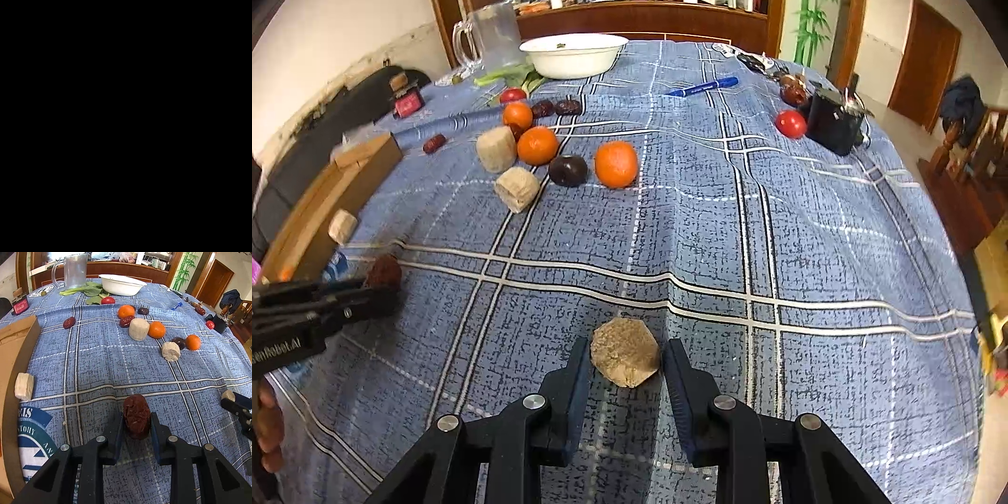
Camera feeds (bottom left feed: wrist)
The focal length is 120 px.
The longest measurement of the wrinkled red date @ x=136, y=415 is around 4.5 centimetres.
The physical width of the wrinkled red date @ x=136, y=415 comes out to 2.5 centimetres.
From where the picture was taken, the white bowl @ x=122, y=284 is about 24.1 centimetres away.
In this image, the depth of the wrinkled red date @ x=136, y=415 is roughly 10.7 centimetres.
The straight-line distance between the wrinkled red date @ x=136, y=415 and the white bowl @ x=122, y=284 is 32.8 centimetres.
